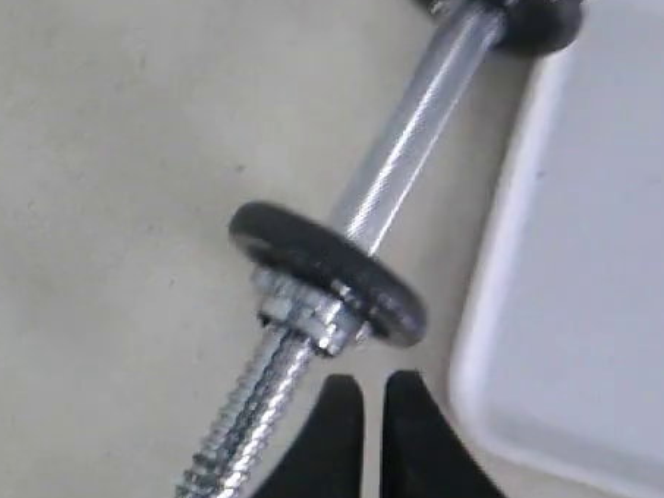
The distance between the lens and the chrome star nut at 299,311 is 24.2 cm.
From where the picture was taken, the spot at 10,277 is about 35.2 cm away.
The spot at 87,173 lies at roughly 36.4 cm from the camera.
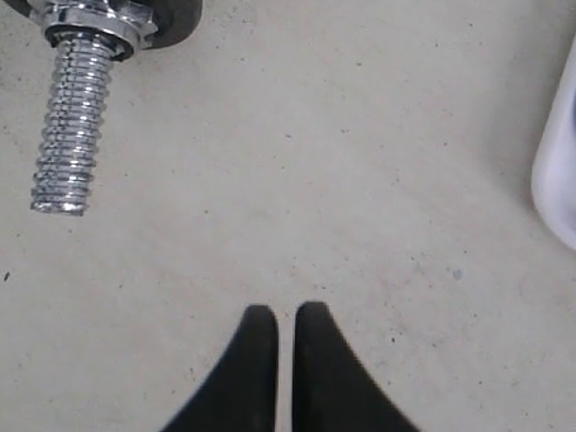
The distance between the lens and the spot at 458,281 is 29.0 cm.
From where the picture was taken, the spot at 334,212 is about 30.0 cm away.
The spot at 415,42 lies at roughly 30.6 cm from the camera.
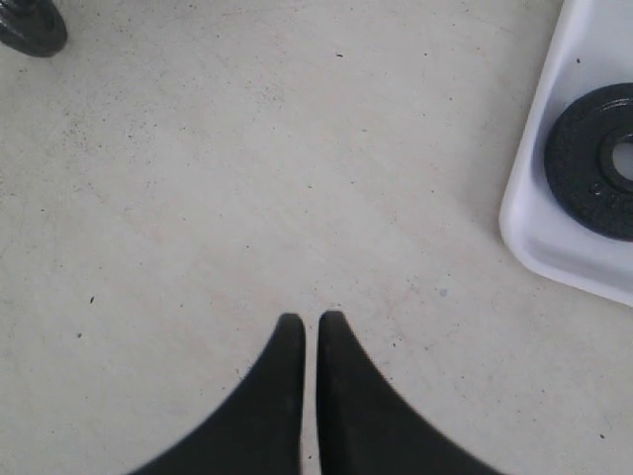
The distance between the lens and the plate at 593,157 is 28.2 cm.
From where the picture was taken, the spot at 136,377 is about 29.8 cm away.
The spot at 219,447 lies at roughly 6.5 cm from the camera.
